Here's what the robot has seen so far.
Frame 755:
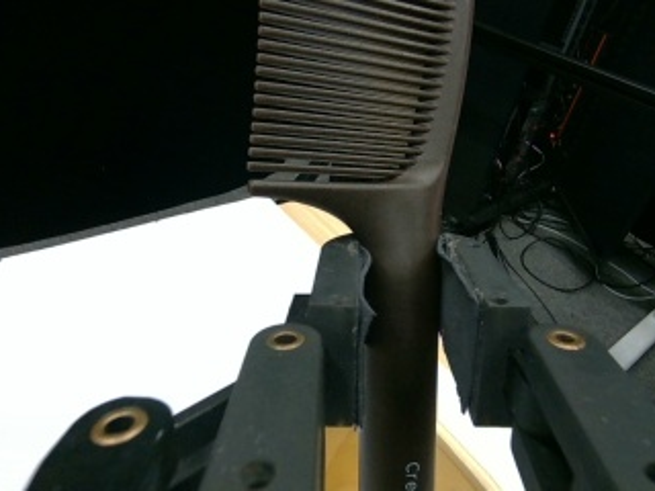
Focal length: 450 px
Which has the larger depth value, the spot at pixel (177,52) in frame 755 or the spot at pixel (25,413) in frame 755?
The spot at pixel (177,52) in frame 755
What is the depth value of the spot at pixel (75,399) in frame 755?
Around 29.4 cm
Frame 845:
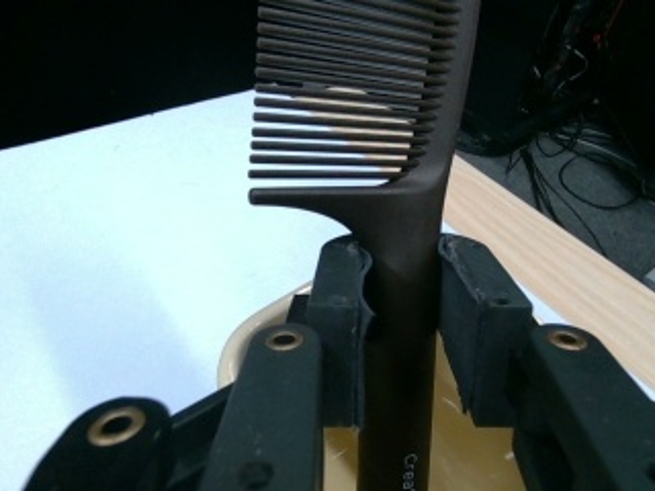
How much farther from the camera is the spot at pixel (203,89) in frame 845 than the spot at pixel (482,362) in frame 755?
45.2 cm
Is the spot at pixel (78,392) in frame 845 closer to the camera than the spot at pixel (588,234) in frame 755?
Yes
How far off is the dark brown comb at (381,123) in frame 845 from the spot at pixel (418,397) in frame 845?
Around 5.6 cm
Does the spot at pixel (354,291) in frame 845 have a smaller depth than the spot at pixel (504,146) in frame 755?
Yes
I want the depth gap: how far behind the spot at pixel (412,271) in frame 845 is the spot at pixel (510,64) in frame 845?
Around 128.4 cm
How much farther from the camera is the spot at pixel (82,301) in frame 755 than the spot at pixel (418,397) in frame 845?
26.7 cm
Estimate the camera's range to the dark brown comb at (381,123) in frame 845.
Around 8.9 cm
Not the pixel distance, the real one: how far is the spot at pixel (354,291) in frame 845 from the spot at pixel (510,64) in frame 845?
Around 154.1 cm
